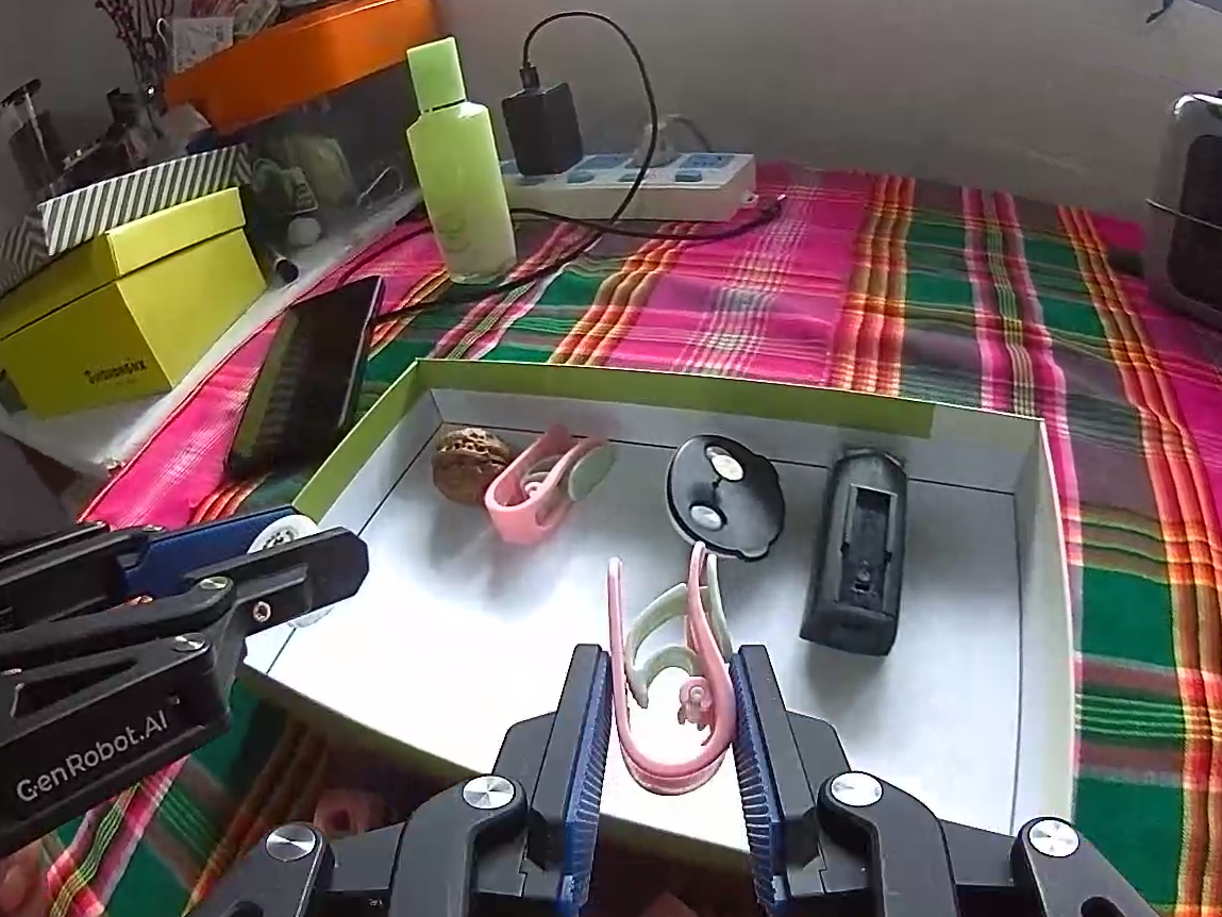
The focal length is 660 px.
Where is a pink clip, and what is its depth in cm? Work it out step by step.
Location: (528, 501)
Edge pixels: (496, 531), (590, 438)
Size in the image = √((590 - 496)² + (531 - 438)²) = 132 px
Real size ≈ 4.6 cm
Depth = focal length × real size / size in the image = 660 × 4.6 / 132 = 23.0 cm
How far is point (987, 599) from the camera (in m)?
0.184
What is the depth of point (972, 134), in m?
0.442
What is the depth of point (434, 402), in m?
0.271
